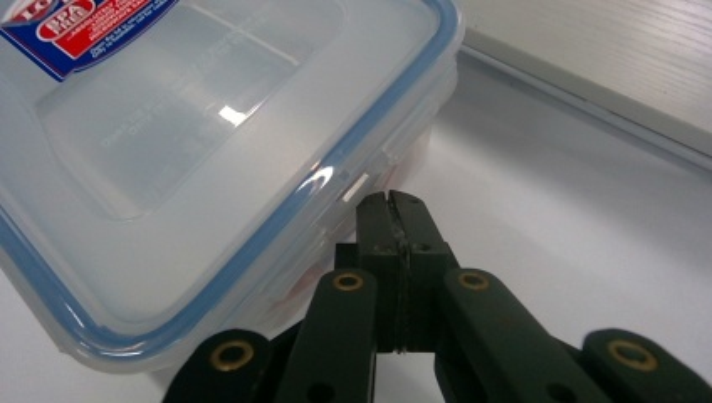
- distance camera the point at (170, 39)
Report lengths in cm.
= 10.5
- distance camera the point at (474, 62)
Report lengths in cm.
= 17.4
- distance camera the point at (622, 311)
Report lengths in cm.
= 12.3
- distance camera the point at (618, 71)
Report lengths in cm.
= 14.5
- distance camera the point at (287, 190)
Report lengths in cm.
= 8.5
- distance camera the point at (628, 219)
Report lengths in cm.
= 13.5
